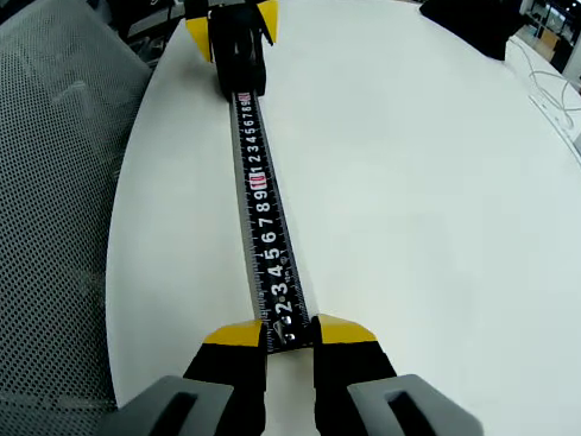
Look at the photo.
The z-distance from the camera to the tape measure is 13.3 cm.
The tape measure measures 2.6 cm across.
